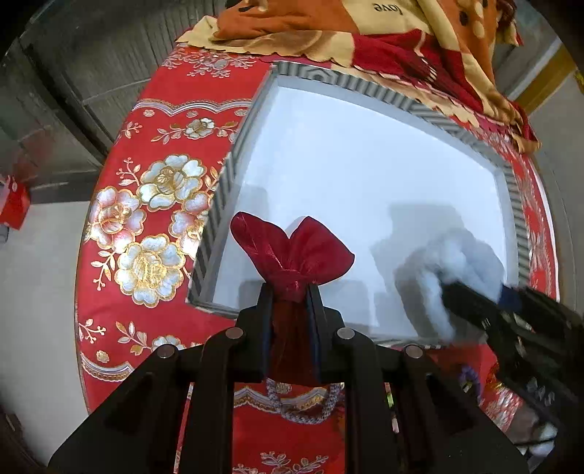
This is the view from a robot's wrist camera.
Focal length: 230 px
Of point (184, 90) and point (373, 290), which has the smaller depth?
Answer: point (373, 290)
How far away from the viewer does point (146, 306) sit? Use cm. Just the number.
Answer: 14.2
Give the depth of point (354, 157) relative to the camera. Use cm. Just the number.
Answer: 18.6
Let me check the distance from point (311, 88) to point (354, 157). Use cm. Just the number.
Answer: 9.2
Compared with point (115, 203), is point (311, 88) closer to the camera? Write 1 for yes and 0 for no.
Answer: 0
